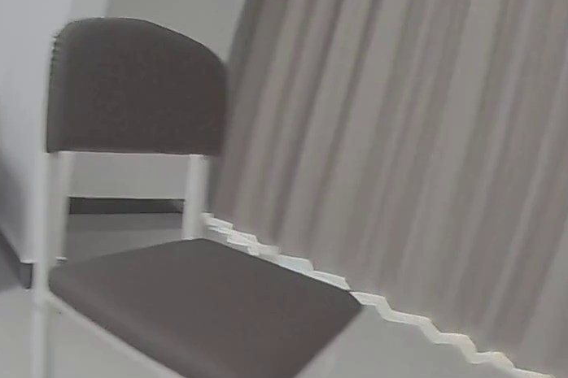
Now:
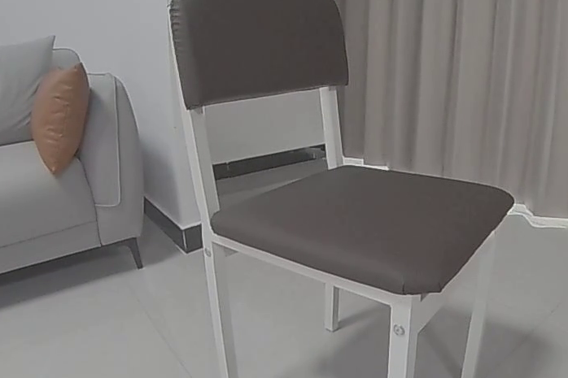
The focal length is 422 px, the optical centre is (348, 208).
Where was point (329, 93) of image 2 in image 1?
[200, 162]
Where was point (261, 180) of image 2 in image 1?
[117, 226]
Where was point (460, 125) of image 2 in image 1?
[330, 209]
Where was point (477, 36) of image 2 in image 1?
[363, 127]
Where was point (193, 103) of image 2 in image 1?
[52, 146]
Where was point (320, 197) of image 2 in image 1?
[164, 273]
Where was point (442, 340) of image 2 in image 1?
out of view
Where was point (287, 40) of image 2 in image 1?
[168, 100]
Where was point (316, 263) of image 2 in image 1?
[145, 349]
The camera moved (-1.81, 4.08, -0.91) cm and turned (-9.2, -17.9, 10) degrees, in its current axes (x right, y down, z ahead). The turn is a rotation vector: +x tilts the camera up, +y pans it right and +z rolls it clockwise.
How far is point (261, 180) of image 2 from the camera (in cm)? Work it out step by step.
Match in image 1: (117, 226)
Lens distortion: too large to triangulate
Estimated depth: about 226.9 cm
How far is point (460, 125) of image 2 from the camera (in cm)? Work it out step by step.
Match in image 1: (330, 209)
Lens distortion: small
With the camera's turn undone = (330, 209) rotated by (9.2, 17.9, -10) degrees = (459, 131)
Shift in y = 131 - 125 = 6 px, too small to triangulate
Estimated depth: about 193.6 cm
